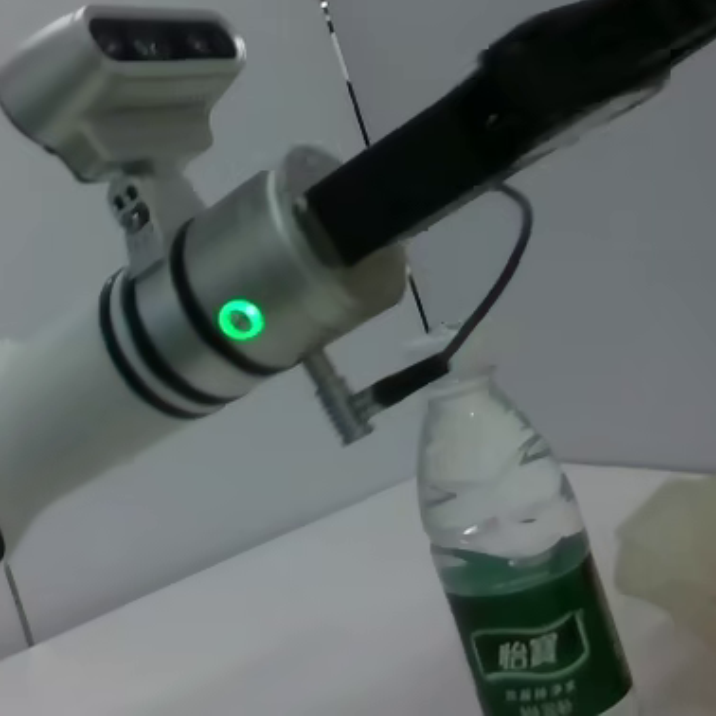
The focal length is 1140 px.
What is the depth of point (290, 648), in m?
0.681
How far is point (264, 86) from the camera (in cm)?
98.9
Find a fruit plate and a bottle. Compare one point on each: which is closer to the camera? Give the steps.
Fruit plate: pixel (703, 537), depth ≈ 54.3 cm
Bottle: pixel (521, 576), depth ≈ 42.7 cm
Comparison: 42.7 < 54.3
Closer to the camera: bottle
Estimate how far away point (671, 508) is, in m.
0.553
